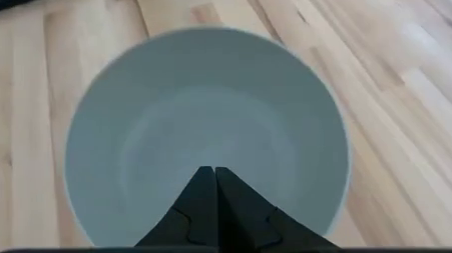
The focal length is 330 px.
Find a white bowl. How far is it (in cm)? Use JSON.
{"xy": [206, 98], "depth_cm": 23.1}
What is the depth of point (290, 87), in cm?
20.5
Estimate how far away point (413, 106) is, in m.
0.312
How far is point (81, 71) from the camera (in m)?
0.404
